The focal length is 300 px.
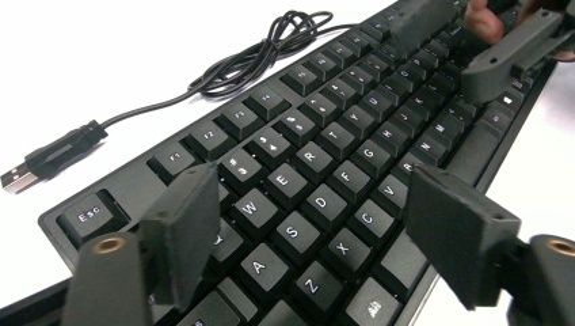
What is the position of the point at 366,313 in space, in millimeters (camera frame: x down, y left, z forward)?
(54, -29, 106)

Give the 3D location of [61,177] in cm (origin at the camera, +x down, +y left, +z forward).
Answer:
(0.7, 10.8, 13.9)

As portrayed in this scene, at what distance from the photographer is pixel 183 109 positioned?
17.3 cm

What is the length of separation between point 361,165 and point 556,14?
0.325 ft

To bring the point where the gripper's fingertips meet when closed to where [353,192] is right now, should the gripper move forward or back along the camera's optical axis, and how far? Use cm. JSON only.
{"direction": "forward", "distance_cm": 1.9}

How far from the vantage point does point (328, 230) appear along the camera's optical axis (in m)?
0.122

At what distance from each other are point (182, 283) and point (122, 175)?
75mm

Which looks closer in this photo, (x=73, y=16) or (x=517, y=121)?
(x=517, y=121)

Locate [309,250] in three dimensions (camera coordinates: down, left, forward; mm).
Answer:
(34, -9, 116)

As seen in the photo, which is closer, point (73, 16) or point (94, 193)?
point (94, 193)

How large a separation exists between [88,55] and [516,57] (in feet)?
0.767

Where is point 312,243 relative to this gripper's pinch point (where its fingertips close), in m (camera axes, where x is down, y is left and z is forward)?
(0.025, 0.000, 0.003)

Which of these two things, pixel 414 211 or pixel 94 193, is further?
pixel 94 193

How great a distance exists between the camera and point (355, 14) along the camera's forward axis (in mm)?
258

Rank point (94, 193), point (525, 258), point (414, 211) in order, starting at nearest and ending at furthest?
point (525, 258)
point (414, 211)
point (94, 193)

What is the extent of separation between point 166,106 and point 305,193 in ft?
0.302

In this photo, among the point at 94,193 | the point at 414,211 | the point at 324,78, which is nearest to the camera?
the point at 414,211

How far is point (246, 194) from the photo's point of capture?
0.128 m

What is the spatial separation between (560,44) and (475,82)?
0.125 feet

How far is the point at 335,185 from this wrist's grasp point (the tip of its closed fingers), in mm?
26

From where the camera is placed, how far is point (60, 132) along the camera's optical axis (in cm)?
15.2

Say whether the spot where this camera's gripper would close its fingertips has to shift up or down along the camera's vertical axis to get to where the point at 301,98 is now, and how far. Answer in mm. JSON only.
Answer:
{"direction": "up", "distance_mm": 43}

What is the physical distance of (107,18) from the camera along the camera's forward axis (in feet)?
0.693

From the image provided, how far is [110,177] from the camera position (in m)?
0.122

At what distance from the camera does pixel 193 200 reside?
0.076 metres

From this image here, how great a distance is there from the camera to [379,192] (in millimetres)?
135

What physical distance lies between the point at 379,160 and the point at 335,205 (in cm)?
3.5
